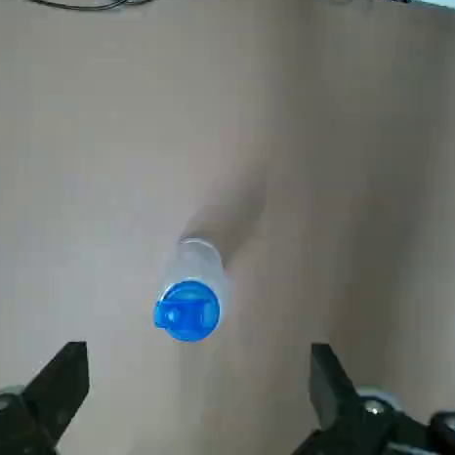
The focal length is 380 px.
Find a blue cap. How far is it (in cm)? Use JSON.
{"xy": [187, 309], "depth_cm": 38.8}
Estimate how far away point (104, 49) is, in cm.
58.6
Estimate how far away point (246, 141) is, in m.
0.615
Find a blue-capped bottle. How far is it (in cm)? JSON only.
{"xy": [194, 289], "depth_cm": 40.0}
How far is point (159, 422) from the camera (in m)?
0.654
